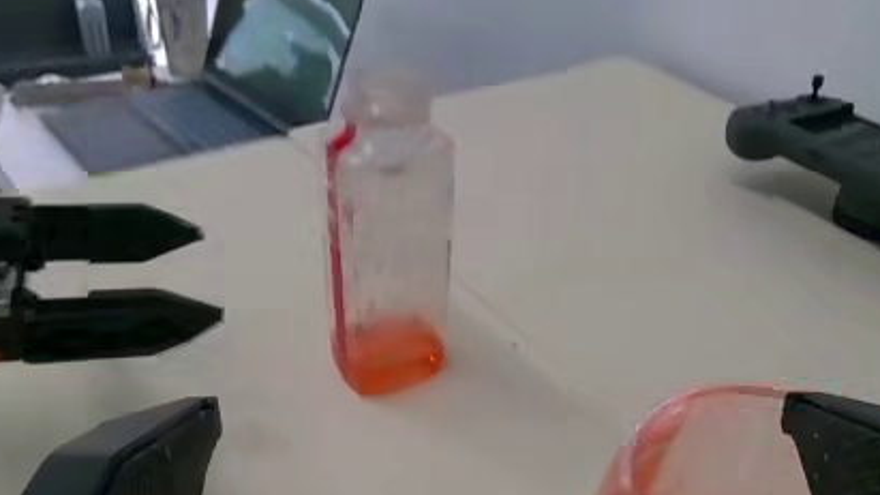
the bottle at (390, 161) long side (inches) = 6
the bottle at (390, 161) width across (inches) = 2
